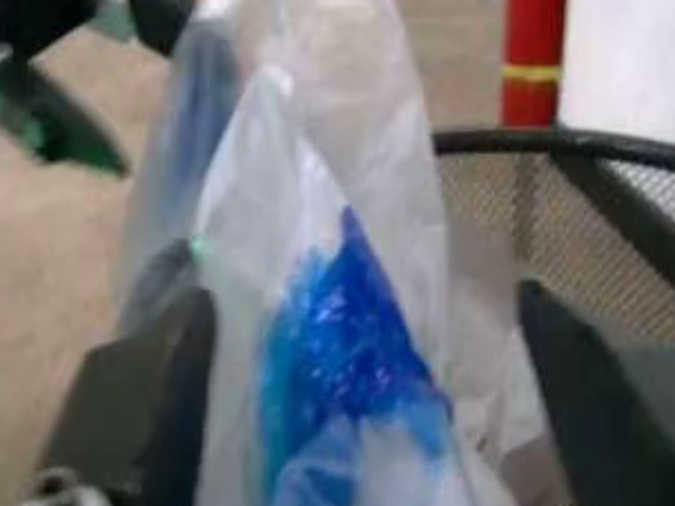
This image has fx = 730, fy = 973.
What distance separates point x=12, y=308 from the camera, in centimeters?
approx. 85.4 centimeters

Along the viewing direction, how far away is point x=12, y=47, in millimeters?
approx. 296 millimeters

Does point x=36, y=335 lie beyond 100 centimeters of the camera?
no

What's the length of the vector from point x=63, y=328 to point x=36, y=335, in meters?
approx. 0.030 meters

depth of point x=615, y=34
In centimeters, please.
approx. 89.6 centimeters

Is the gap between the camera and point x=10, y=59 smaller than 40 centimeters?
yes

